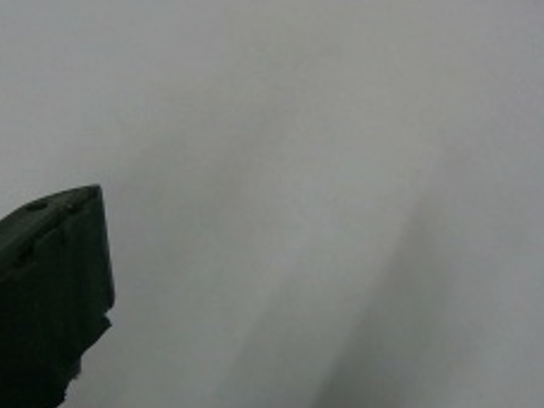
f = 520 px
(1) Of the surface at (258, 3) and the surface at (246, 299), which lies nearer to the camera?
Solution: The surface at (246, 299)
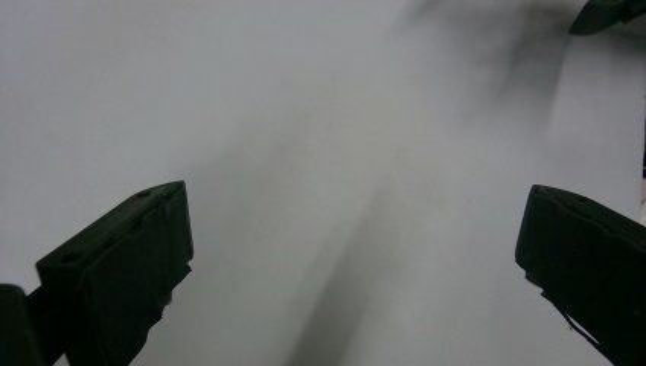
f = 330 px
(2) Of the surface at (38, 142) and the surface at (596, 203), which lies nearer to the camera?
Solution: The surface at (596, 203)
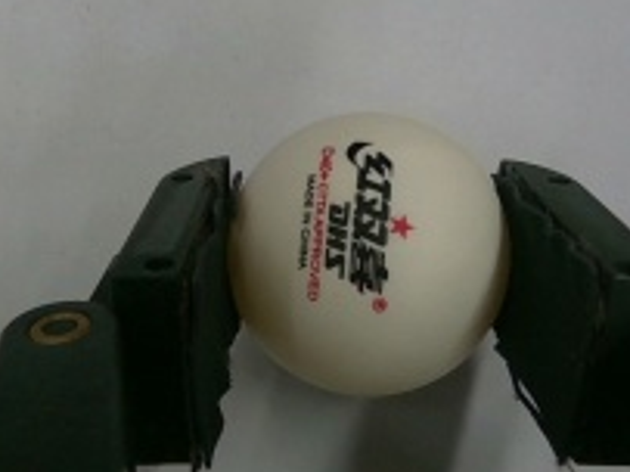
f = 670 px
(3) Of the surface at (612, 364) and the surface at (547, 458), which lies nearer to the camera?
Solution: The surface at (612, 364)
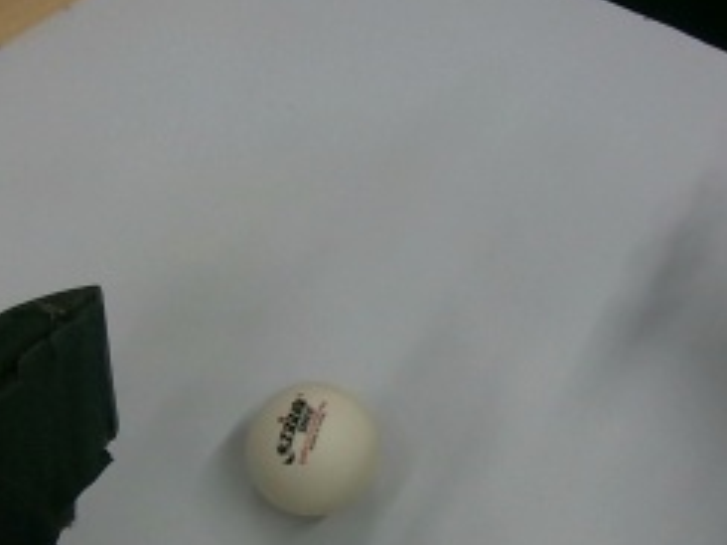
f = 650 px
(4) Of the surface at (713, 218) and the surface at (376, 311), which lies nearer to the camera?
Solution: The surface at (376, 311)
